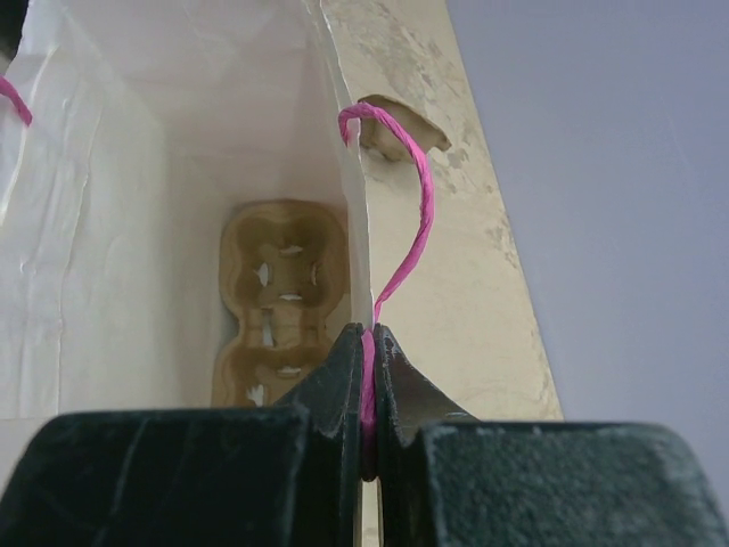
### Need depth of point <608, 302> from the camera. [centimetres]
57.7

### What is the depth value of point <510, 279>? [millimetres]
650

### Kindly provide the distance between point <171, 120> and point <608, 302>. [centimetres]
54.1

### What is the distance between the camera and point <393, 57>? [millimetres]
617

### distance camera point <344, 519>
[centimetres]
6.5

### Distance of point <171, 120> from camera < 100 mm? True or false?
false

